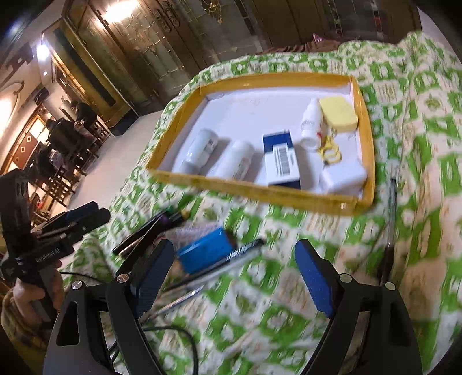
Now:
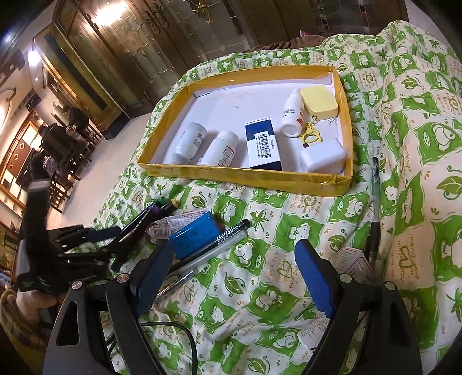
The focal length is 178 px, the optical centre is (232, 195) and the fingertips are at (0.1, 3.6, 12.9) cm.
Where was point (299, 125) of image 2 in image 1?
[318, 139]
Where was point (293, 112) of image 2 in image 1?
[313, 124]
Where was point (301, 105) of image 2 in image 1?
[320, 117]
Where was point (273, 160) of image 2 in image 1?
[292, 179]
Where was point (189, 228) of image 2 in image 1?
[199, 241]
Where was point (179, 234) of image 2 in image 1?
[189, 248]
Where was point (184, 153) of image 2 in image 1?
[195, 161]
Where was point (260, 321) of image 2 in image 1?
[270, 341]
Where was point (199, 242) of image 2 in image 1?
[210, 258]
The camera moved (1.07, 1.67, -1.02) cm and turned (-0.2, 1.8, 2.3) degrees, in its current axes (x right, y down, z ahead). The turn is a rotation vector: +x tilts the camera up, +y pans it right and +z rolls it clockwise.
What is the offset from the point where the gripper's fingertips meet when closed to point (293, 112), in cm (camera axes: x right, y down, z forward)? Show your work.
Match in image 1: (313, 124)
Lens distortion: too large to triangulate
Depth ≈ 20.5 cm
Right of the camera ≈ 8.1 cm
Down from the camera ≈ -10.9 cm
Offset = (right, down, depth) − fingertips = (8.1, -10.9, 20.5) − (0.1, 3.6, 12.9) = (8.0, -14.5, 7.6) cm
If I closed now, would that point be between the fingertips? no
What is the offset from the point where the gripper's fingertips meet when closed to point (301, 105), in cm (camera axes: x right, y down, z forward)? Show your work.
Match in image 1: (320, 117)
Lens distortion: too large to triangulate
Depth ≈ 21.2 cm
Right of the camera ≈ 9.7 cm
Down from the camera ≈ -12.5 cm
Offset = (right, down, depth) − fingertips = (9.7, -12.5, 21.2) − (0.1, 3.6, 12.9) = (9.6, -16.1, 8.3) cm
If I closed now, would that point be between the fingertips? no
